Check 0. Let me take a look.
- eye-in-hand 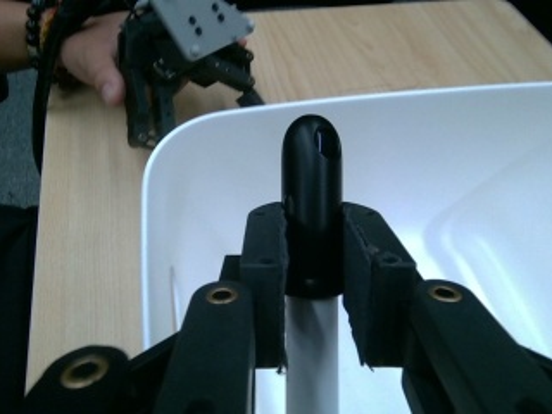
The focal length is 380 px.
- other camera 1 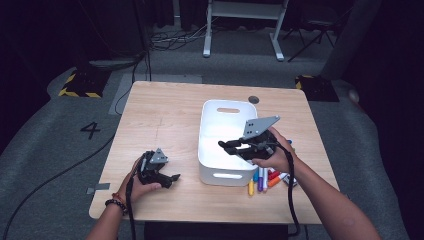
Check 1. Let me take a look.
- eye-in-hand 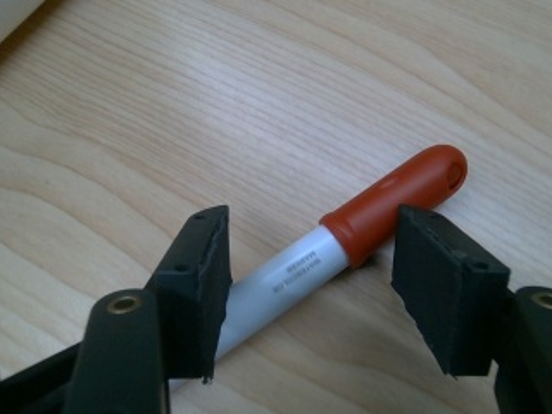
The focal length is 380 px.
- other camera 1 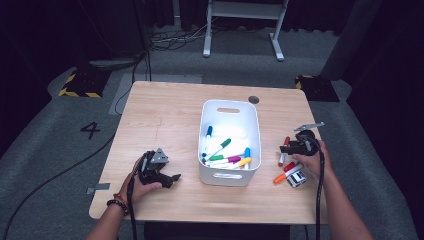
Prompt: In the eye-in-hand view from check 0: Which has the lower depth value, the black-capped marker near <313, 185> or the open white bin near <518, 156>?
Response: The black-capped marker.

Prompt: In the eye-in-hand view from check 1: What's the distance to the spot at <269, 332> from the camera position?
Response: 11.2 centimetres.

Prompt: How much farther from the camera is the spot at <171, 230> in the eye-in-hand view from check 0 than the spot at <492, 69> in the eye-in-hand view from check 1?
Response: 3.8 centimetres.

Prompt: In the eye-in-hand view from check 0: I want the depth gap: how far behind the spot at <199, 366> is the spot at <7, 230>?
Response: 28.2 centimetres.

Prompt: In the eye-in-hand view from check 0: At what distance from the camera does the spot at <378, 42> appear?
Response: 44.8 centimetres.

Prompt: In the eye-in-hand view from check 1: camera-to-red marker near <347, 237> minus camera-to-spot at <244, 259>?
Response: -2.8 centimetres.

